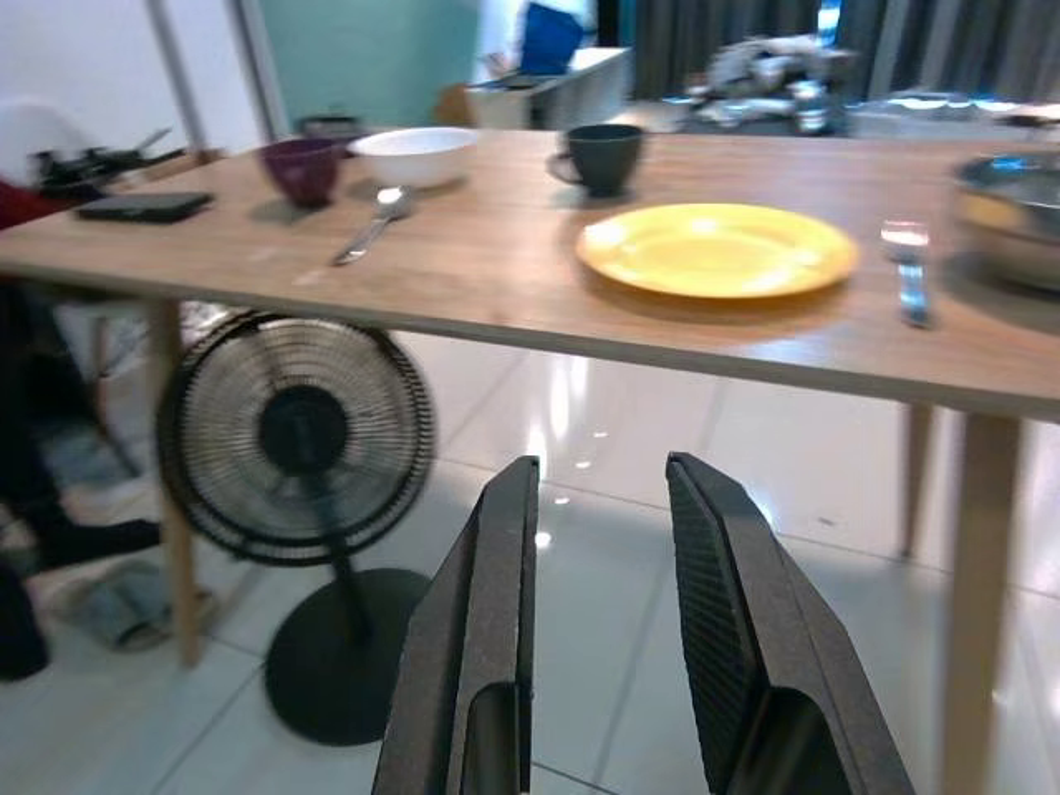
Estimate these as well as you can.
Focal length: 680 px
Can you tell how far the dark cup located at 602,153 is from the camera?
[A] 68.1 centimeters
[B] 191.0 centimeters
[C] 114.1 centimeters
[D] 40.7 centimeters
A

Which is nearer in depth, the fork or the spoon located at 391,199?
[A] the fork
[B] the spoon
A

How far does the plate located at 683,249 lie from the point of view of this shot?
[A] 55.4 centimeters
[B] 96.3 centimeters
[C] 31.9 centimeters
A

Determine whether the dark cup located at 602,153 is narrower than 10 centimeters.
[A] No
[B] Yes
B

